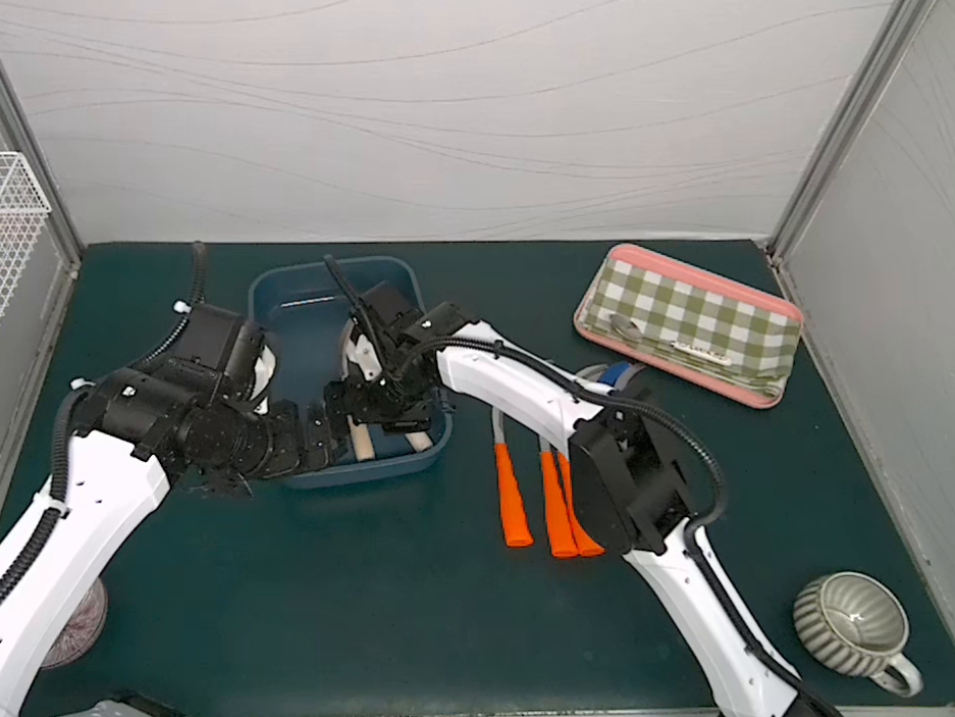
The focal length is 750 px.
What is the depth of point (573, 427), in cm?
63.2
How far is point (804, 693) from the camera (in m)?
0.666
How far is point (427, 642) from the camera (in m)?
0.839
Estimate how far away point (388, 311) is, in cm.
83.6
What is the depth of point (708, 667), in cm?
67.4
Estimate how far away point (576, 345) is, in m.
1.123
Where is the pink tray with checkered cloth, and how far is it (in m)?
(723, 335), 1.120 m
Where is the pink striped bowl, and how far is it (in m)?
(86, 625), 0.836 m
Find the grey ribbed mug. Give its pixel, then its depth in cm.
(855, 623), 84.7 cm
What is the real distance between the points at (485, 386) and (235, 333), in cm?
24.9
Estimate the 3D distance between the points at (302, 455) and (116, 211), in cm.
72.1
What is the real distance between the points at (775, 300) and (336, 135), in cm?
73.0
